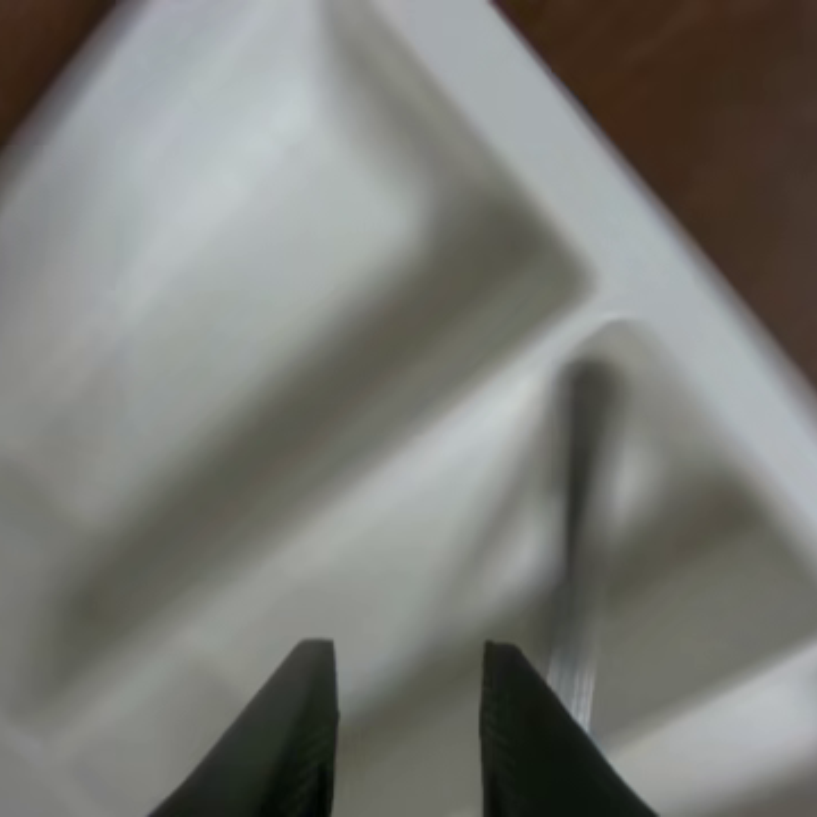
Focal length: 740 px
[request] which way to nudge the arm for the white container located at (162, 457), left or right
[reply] It's left for the white container located at (162, 457).
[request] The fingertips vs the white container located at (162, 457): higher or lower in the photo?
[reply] In the photo, the fingertips appear lower than the white container located at (162, 457).
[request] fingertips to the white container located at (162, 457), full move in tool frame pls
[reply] The gripper should go 83 mm to the left, 51 mm down and 153 mm forward.
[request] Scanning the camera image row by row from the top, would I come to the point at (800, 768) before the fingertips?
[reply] No.
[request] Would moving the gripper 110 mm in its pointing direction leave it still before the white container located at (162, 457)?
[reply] yes
